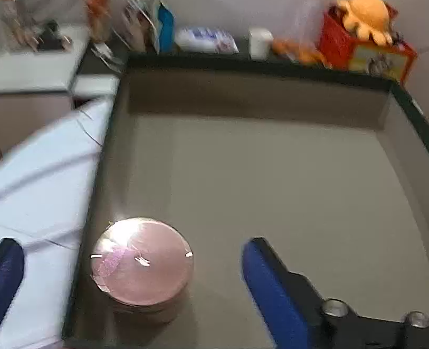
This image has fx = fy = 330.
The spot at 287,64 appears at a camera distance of eleven inches.
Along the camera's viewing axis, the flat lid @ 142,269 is six inches out.
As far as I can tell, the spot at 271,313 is four inches from the camera.
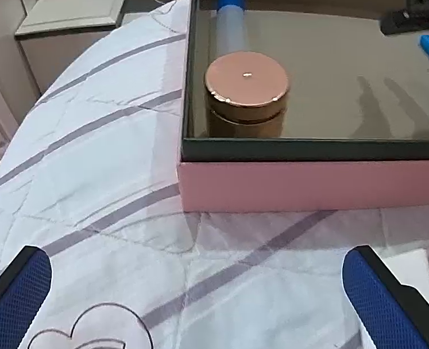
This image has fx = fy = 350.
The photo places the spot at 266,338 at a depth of six inches.
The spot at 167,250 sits seven inches from the camera.
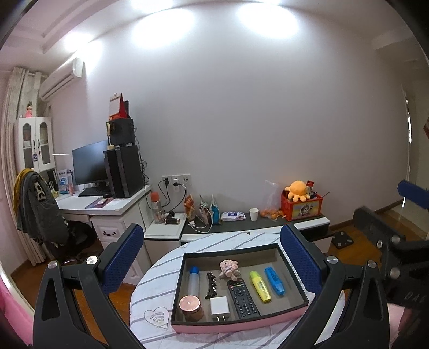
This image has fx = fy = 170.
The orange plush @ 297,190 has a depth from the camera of forty-five inches.
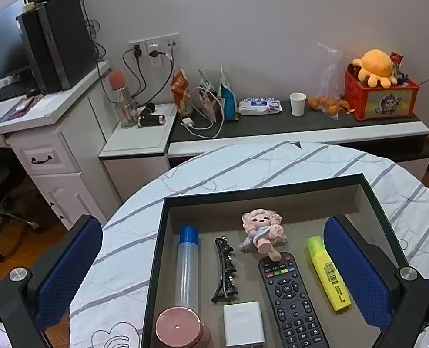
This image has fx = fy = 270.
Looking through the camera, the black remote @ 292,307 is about ten inches away.
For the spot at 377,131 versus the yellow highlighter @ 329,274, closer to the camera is the yellow highlighter @ 329,274.
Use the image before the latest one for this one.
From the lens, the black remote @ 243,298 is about twelve inches away.
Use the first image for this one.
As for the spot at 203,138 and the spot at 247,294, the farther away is the spot at 203,138.
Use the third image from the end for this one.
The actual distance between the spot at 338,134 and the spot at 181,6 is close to eight inches.
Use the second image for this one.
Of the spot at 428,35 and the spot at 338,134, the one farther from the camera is the spot at 428,35.
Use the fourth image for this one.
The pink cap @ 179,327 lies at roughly nine inches from the camera.
